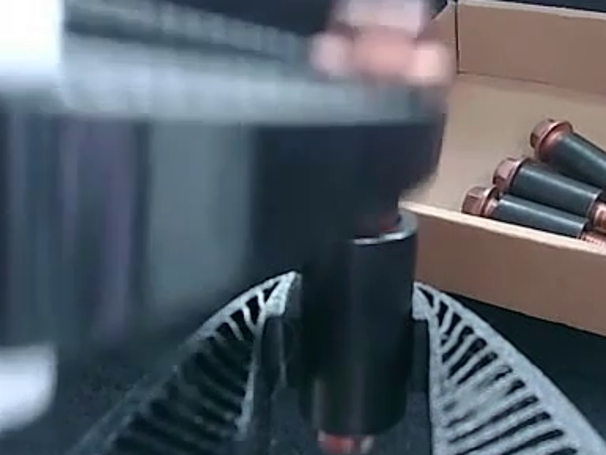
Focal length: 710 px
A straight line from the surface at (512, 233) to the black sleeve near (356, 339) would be fourteen centimetres long.
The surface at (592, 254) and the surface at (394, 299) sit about fourteen centimetres from each other.
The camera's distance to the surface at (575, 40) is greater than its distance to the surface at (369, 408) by twenty-two centimetres.
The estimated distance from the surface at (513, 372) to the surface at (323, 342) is three centimetres.
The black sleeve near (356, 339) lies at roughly twelve centimetres from the camera.
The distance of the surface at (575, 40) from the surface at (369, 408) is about twenty-nine centimetres.
